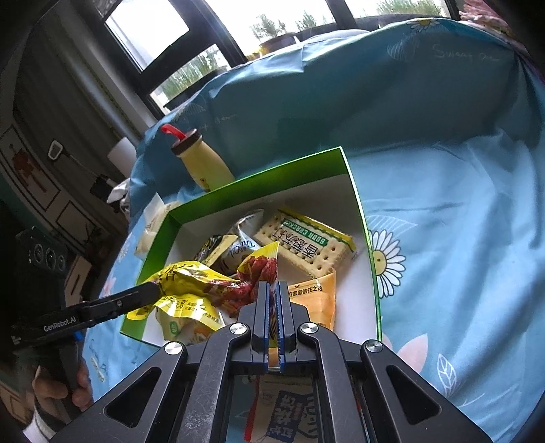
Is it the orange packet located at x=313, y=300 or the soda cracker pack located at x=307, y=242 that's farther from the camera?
The soda cracker pack
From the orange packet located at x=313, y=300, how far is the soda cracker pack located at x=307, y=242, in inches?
2.8 in
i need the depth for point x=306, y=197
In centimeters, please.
25.0 cm
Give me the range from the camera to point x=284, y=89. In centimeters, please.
32.1 cm
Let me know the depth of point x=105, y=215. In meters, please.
1.790 m
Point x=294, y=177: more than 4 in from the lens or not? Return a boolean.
True
